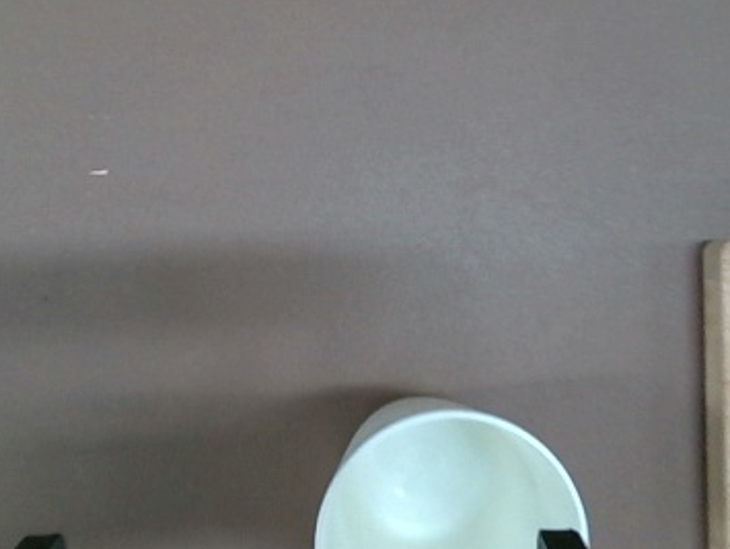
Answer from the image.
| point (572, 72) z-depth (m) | 0.301 |
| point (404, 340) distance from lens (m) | 0.300 |
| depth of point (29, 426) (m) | 0.295 |
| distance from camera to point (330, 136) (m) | 0.298 |
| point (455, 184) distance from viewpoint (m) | 0.300 |
